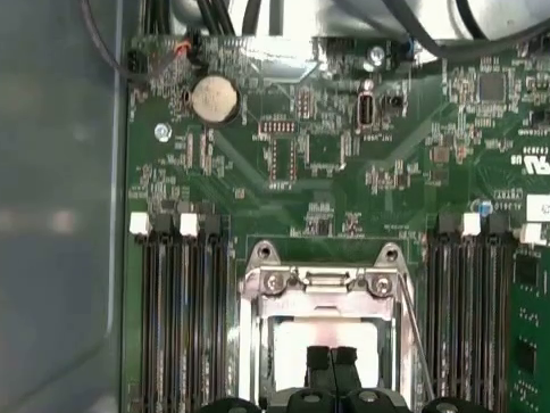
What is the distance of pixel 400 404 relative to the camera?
0.11 meters

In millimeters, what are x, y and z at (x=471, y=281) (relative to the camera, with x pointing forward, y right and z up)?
(191, 85, -33)

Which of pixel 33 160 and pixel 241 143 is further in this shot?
pixel 241 143

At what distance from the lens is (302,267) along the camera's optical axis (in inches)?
7.63

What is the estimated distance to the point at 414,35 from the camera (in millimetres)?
167

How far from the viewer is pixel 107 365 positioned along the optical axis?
0.20 metres

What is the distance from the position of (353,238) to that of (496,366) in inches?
3.25

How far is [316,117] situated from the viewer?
0.20 metres

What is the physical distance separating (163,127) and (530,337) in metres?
0.17

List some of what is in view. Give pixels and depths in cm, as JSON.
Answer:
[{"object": "cpu", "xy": [292, 346], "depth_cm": 19.1}, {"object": "socket", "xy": [255, 252], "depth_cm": 19.9}, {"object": "green board", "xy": [400, 164], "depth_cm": 19.5}]

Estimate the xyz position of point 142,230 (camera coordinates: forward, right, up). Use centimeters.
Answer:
(18.7, -5.3, -1.0)

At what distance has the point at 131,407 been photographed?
8.02 inches

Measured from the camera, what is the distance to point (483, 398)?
0.626 ft

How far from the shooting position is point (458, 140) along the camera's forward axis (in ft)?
0.64

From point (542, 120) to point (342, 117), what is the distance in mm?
88

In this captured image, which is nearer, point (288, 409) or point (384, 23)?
point (288, 409)

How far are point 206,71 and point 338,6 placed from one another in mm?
70

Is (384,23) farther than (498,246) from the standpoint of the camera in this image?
Yes
